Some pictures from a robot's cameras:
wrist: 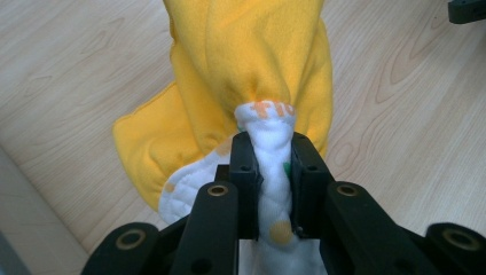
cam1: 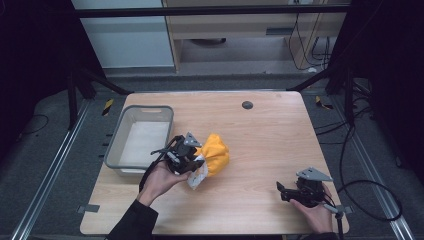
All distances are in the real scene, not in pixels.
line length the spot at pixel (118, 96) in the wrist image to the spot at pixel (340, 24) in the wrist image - 25 centimetres.
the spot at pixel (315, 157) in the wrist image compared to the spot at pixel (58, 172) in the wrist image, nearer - The spot at pixel (315, 157) in the wrist image.
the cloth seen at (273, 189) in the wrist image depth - 8 centimetres.
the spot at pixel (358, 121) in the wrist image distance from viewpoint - 24 centimetres.
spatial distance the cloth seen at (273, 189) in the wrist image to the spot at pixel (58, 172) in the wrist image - 23 centimetres.
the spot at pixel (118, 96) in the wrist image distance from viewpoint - 25 centimetres.
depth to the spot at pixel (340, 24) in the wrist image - 27 centimetres.
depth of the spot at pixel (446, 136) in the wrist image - 23 centimetres.
